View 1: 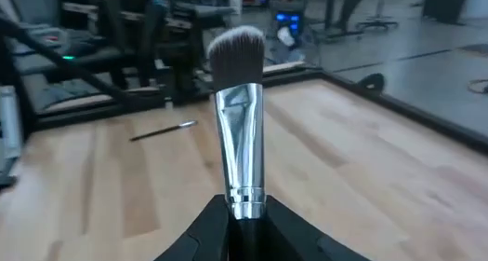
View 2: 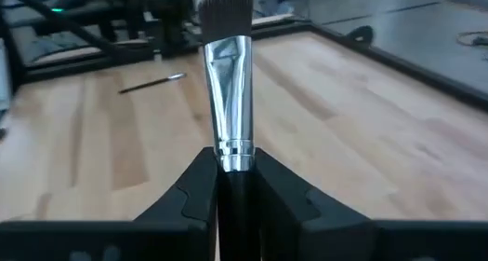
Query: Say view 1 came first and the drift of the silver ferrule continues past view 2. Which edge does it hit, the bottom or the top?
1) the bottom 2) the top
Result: 2
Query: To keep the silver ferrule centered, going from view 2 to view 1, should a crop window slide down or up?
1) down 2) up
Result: 1
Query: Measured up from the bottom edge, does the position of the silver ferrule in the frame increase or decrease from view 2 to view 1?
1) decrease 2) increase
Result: 1
